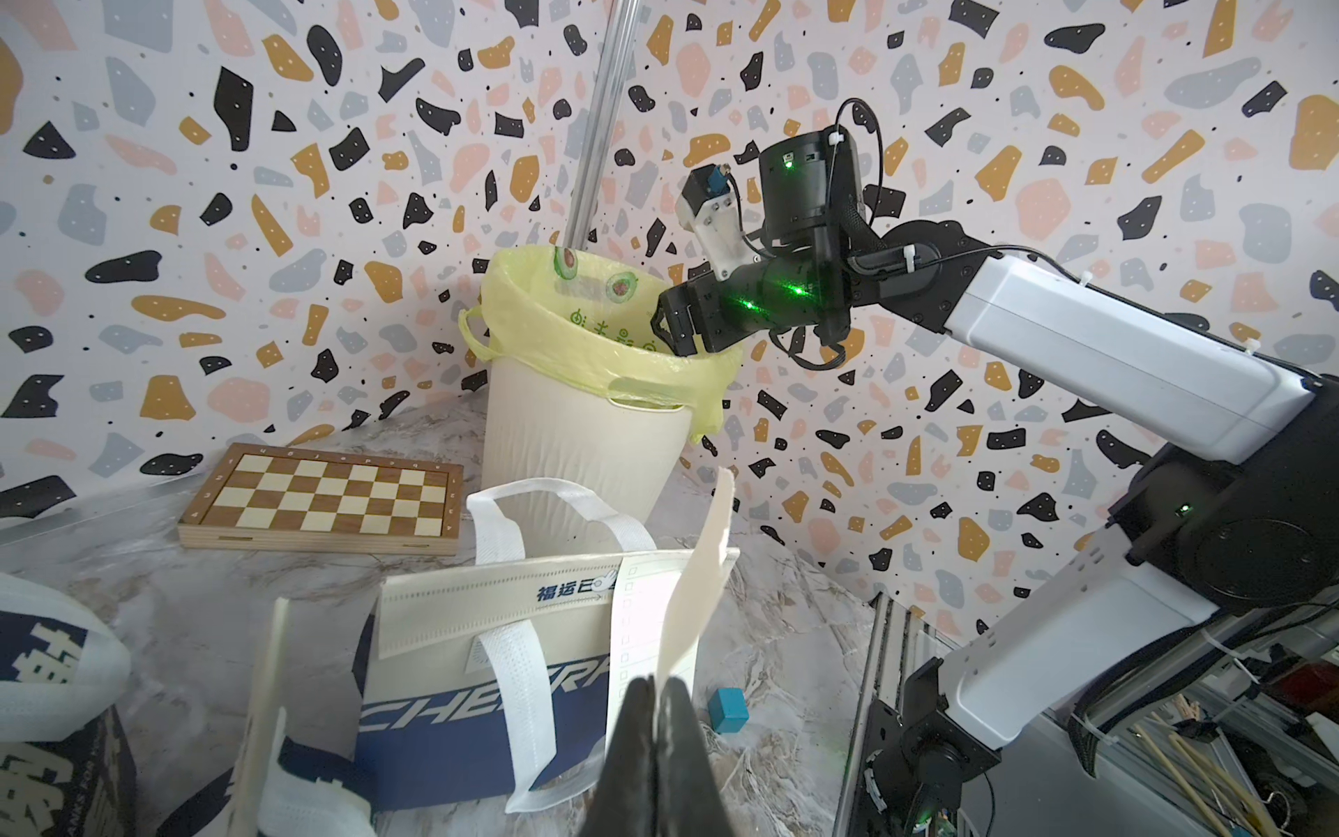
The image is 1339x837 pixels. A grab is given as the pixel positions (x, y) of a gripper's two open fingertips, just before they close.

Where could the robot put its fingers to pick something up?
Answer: [[697, 733], [749, 700]]

